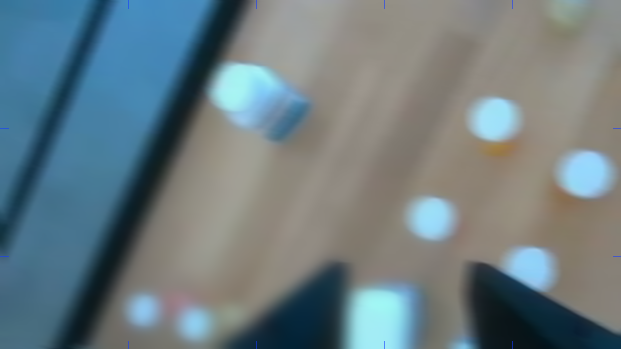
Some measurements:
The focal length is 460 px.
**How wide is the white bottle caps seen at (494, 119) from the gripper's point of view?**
1.1 in

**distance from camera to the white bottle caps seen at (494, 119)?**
10.8 in

